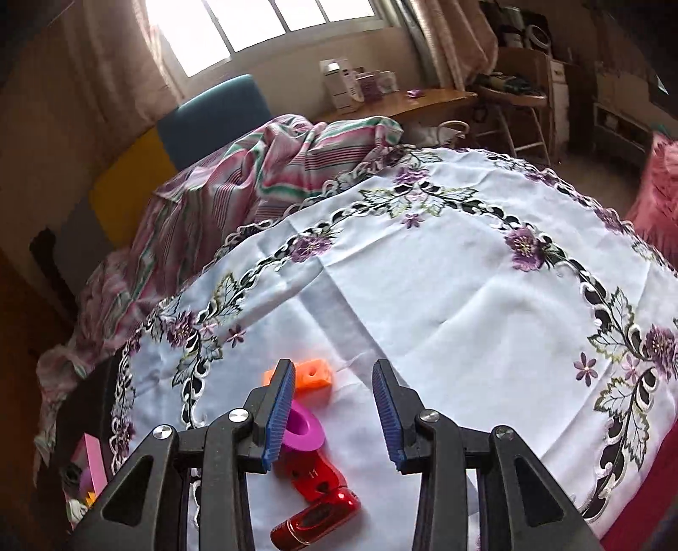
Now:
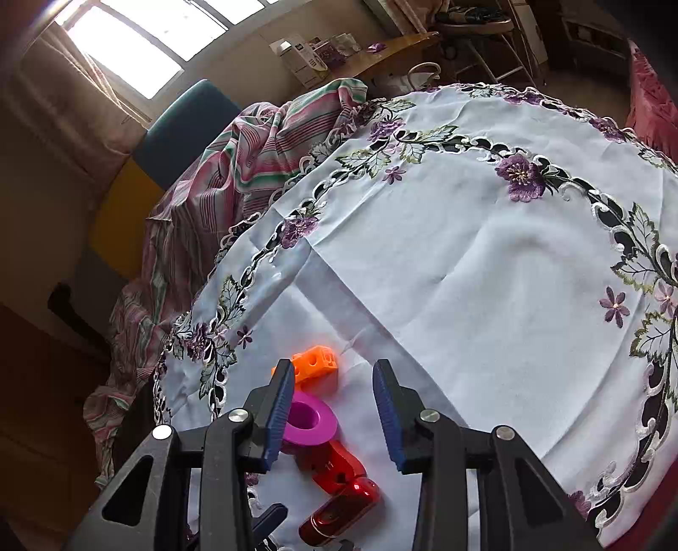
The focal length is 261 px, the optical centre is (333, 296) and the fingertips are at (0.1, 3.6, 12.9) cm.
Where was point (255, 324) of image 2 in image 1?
[250, 326]
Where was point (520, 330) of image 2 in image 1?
[502, 376]
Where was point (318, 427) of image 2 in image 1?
[309, 435]
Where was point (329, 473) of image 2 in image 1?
[311, 481]
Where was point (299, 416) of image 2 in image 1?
[293, 422]
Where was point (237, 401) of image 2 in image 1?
[216, 396]
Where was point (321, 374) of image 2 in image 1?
[315, 387]
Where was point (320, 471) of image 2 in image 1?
[302, 479]
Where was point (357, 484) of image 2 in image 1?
[341, 493]
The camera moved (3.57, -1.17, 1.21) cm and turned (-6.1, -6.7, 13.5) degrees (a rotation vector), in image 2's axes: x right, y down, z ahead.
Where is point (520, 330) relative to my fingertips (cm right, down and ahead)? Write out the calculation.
In image 1: (502, 376)
Lens distortion: too large to triangulate
Estimated depth ≈ 14.0 cm
Right of the camera ≈ 12.5 cm
Down from the camera ≈ 2.3 cm
From the fingertips = (right, down, depth) - fingertips = (12.5, 2.3, 14.0) - (0.1, 3.6, 12.9) = (12.4, -1.3, 1.1) cm
Would the fingertips close on that exact spot? no
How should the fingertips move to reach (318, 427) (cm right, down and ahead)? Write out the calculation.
In image 1: (309, 435)
Lens distortion: large, but it has little effect on this depth
Without the rotation = (309, 435) rotated by (6.1, 6.7, -13.5) degrees = (368, 400)
Parallax in x = 368 - 318 = 50 px
Pixels from centre = 368 - 333 = 35 px
Depth = (focal length × move right - pixels from centre × move ahead) / parallax = (261 × 3.57 - 35 × 1.21) / 50 = (931.77 - 42.35) / 50 = 889.42 / 50 = 17.8 cm
Right of the camera ≈ -1.1 cm
Down from the camera ≈ 9.8 cm
From the fingertips = (right, down, depth) - fingertips = (-1.1, 9.8, 17.8) - (0.1, 3.6, 12.9) = (-1.2, 6.2, 4.9) cm
Would the fingertips close on that exact spot? no
